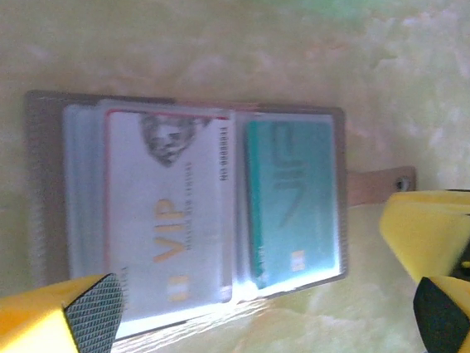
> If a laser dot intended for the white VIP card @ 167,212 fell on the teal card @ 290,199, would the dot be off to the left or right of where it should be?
Right
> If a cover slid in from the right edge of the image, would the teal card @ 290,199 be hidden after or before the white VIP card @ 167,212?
Before
